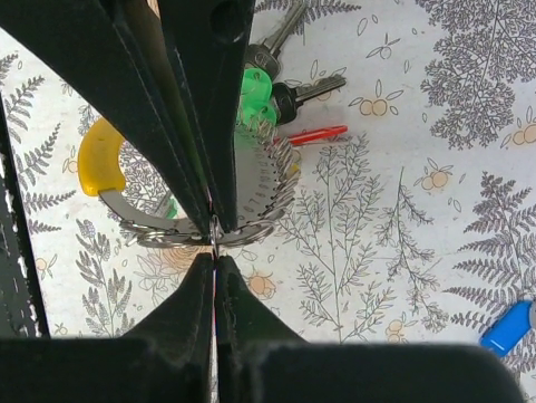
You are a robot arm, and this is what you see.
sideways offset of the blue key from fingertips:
right by 20 cm
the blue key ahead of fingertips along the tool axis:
5 cm
